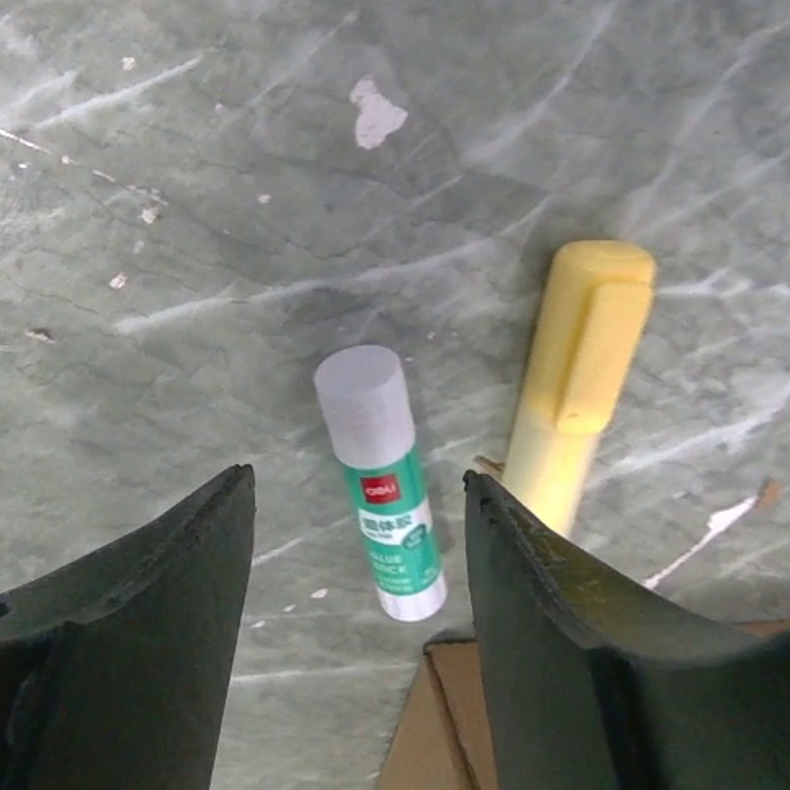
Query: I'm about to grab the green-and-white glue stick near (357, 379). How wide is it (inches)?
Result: Around 0.7 in across.
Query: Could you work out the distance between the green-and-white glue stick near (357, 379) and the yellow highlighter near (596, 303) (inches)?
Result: Roughly 2.1 in.
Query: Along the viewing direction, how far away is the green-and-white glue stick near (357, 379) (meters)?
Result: That's 0.155 m.
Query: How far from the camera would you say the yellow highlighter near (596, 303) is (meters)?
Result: Roughly 0.154 m from the viewpoint.
